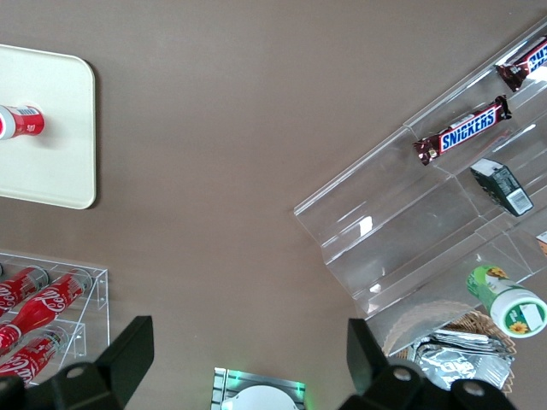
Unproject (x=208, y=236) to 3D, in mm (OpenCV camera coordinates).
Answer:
(-131, 63, 629)

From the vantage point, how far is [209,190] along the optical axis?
1.972ft

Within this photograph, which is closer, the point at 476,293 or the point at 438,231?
the point at 476,293

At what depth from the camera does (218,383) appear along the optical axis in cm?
74.2

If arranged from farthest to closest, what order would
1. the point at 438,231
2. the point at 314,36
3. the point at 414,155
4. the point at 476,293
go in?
the point at 438,231
the point at 414,155
the point at 314,36
the point at 476,293

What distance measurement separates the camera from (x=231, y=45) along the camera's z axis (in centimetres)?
52.7

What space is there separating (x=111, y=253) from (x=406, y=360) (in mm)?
567

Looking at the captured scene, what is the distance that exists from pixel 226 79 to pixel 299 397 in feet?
2.164

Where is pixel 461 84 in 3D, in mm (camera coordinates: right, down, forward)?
(281, -181, 524)

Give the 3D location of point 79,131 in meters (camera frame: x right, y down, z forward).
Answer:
(-0.341, -0.123, 0.585)

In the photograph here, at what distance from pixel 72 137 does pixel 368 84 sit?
50.6cm

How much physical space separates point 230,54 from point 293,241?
0.332m

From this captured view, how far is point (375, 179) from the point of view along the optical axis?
574 mm

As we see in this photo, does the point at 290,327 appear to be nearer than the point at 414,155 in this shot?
No

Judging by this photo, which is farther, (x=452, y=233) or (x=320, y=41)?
(x=452, y=233)

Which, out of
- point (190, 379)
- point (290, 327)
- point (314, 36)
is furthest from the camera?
point (190, 379)

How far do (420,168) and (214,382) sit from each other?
0.610 m

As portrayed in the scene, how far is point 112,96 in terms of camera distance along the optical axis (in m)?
0.564

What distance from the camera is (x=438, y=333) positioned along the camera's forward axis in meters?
0.596

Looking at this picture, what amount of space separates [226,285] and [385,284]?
0.980 ft

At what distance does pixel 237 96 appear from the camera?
0.550 meters

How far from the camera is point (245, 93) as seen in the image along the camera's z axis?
1.796ft

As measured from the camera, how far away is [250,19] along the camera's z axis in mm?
513
